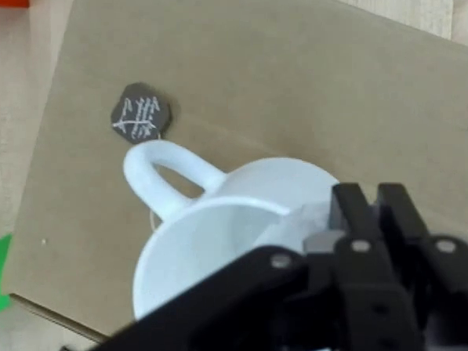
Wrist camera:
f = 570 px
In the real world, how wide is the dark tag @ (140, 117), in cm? 2.9 cm.
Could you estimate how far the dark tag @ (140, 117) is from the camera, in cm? 28.3 cm.
